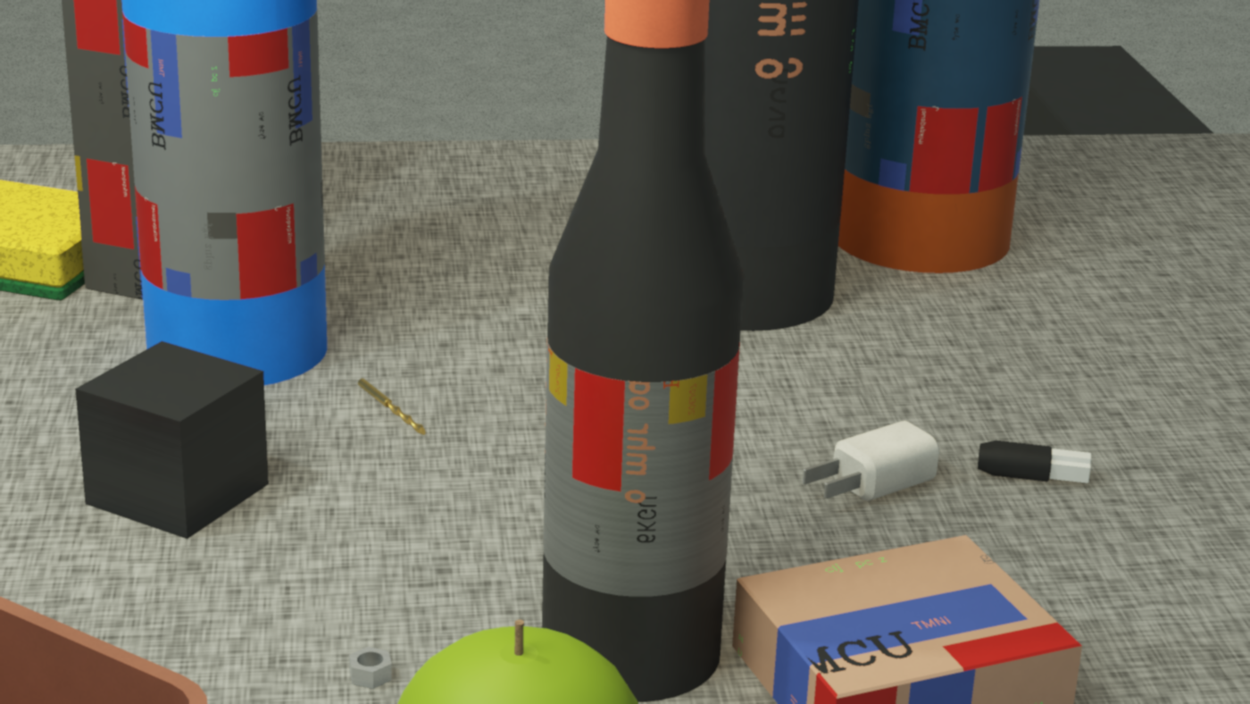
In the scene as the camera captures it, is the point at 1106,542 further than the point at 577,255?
Yes

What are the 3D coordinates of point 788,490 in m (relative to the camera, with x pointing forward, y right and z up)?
(0.818, 0.063, -0.053)

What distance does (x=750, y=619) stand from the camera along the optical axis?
700mm

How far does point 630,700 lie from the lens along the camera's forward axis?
0.597 meters

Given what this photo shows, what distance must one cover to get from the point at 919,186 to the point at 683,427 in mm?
380

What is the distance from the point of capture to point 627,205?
0.626 meters

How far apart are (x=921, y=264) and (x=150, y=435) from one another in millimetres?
405

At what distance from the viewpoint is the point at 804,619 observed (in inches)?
26.93

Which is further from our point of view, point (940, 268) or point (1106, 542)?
point (940, 268)

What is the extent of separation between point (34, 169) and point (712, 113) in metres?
0.389

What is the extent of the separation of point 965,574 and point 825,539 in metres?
0.083

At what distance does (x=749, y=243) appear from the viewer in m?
0.928

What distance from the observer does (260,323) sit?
870 mm

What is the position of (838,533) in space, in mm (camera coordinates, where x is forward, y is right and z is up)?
(789, 79, -67)

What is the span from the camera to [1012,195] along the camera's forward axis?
102.1 cm

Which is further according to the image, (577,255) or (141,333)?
(141,333)

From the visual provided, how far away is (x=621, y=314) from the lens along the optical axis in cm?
63.0
